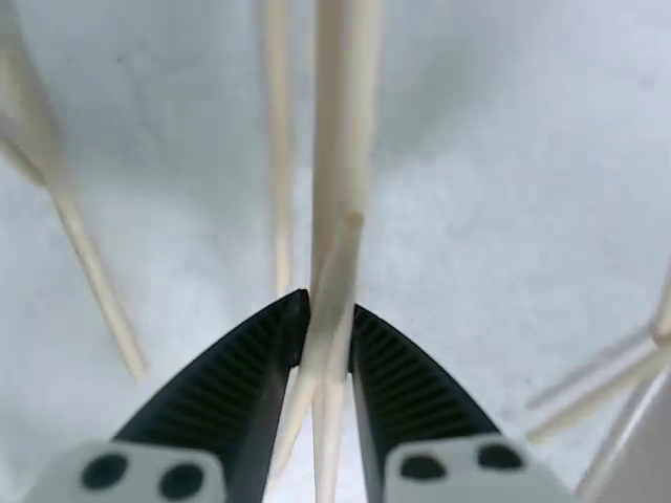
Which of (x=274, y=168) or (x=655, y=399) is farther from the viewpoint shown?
(x=655, y=399)

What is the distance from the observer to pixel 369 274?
0.16 meters

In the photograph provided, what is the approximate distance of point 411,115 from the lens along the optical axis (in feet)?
0.43

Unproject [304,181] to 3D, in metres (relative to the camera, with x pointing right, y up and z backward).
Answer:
(-0.012, 0.021, -0.141)

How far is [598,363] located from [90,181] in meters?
0.18

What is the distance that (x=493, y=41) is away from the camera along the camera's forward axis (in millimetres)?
120

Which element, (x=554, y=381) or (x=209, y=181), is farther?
(x=554, y=381)

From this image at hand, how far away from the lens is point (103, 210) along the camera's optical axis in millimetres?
148

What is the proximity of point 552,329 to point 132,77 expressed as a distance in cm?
15.3

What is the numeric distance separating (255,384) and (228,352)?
1.2cm

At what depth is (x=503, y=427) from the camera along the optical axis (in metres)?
0.19

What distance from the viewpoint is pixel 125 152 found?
139 millimetres

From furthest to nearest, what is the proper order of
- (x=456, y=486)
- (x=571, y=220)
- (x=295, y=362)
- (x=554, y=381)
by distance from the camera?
1. (x=554, y=381)
2. (x=571, y=220)
3. (x=295, y=362)
4. (x=456, y=486)

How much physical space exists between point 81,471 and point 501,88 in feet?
0.41

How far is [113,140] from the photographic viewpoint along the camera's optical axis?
0.14m

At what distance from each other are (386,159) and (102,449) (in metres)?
0.10

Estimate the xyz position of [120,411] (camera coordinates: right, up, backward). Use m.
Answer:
(-0.090, -0.064, -0.191)

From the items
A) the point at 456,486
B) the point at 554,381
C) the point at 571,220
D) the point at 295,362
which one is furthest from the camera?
the point at 554,381

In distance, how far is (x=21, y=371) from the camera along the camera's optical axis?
18.3cm

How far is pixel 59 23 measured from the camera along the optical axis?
4.79 inches

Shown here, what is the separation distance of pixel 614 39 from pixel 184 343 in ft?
0.53

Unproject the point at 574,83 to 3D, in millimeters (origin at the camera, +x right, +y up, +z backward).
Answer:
(60, 44, -124)

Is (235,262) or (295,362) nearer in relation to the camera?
(295,362)
